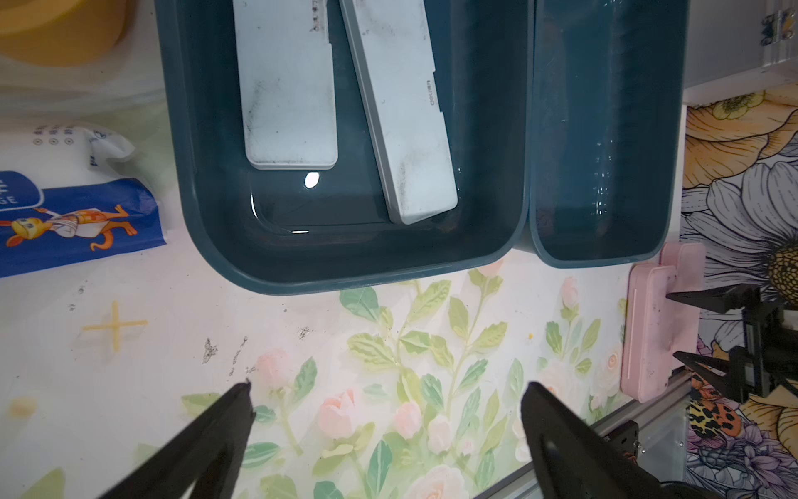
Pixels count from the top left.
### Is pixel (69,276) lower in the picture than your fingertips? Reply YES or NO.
NO

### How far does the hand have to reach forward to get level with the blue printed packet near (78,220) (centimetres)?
8.9 cm

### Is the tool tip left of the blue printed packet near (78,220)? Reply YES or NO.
NO

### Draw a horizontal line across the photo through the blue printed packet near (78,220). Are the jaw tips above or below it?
below

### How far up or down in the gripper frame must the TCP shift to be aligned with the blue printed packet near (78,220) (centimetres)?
up 2.5 cm

